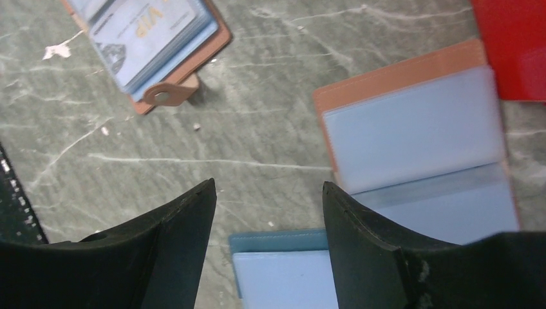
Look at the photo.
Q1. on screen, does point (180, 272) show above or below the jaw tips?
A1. below

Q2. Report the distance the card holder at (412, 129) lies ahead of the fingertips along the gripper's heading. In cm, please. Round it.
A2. 4

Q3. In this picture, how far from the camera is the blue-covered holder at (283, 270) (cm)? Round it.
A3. 22

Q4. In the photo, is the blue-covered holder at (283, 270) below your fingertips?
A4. yes

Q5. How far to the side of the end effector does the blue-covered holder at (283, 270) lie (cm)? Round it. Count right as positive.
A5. 1

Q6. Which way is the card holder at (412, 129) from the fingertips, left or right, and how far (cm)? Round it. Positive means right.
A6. 9

